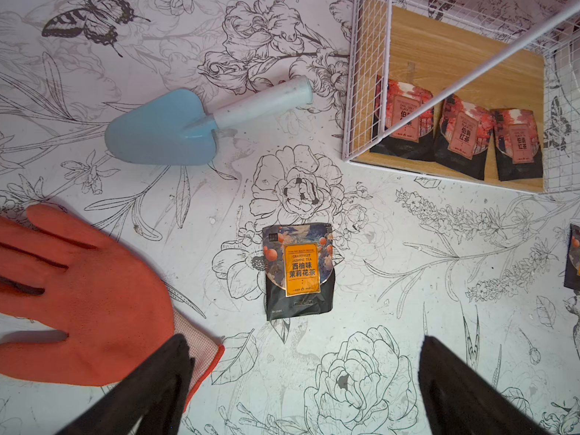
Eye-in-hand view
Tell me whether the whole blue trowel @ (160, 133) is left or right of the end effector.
left
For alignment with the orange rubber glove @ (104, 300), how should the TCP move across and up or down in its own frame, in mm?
Move the gripper 177 millimeters to the left and 78 millimeters down.
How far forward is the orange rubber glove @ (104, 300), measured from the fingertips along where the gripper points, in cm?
Around 10 centimeters forward.
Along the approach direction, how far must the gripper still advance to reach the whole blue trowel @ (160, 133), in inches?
7 inches or so.
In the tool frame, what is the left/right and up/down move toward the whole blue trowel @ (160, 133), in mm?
The sideways and vertical offset from the gripper's axis to the whole blue trowel @ (160, 133) is 140 millimeters to the left and 40 millimeters up.
